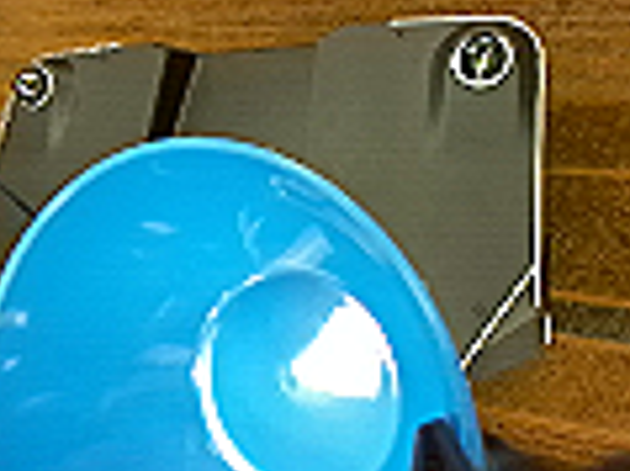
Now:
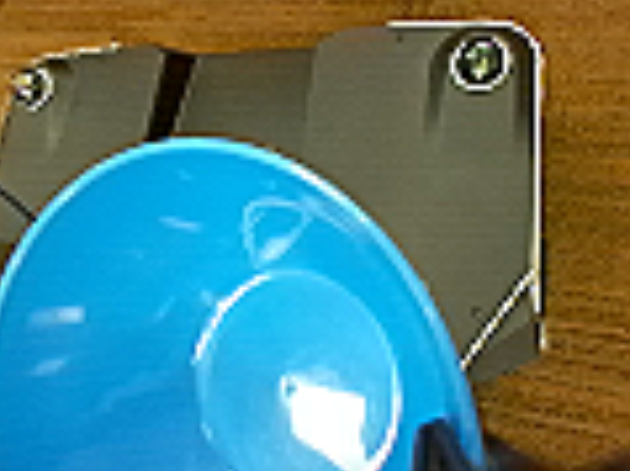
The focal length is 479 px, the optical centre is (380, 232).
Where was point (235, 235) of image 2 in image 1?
moved
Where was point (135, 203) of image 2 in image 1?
moved
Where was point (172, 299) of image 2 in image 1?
moved
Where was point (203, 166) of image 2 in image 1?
on the gripper
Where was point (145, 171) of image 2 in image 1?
on the gripper
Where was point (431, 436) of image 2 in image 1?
on the gripper
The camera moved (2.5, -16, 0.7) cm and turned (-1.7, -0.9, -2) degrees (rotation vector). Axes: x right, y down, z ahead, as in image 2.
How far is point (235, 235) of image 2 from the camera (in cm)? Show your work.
Same point in image 1: it moved, so can't triangulate
Estimated depth: about 17.3 cm
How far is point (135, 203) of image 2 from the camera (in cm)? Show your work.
Same point in image 1: it moved, so can't triangulate
Estimated depth: about 16.0 cm
